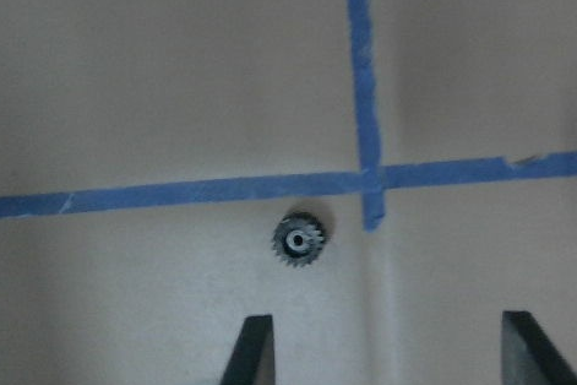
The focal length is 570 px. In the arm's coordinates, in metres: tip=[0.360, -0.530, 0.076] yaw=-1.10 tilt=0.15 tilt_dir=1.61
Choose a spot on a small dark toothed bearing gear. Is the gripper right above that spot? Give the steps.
Small dark toothed bearing gear: pixel (299, 236)
Where the gripper would land: (399, 260)
Gap right in the image ≈ -0.042 m
Gap up in the image ≈ 0.010 m
Image right, in the arm's axes = (cos(yaw), sin(yaw)) = (cos(-1.10), sin(-1.10)) = (0.454, -0.891)
Image up, in the arm's axes = (-sin(yaw), cos(yaw)) = (0.891, 0.454)
Move = gap right * image right + gap up * image up = -0.042 * (0.454, -0.891) + 0.010 * (0.891, 0.454) = (-0.010, 0.042) m
New position = tip + move = (0.360, -0.530) + (-0.010, 0.042) = (0.350, -0.488) m
Distance to move = sqrt((-0.010)^2 + 0.042^2) = 0.043 m
Lined up (within 0.02 m)? 0.043 >= 0.02, so no
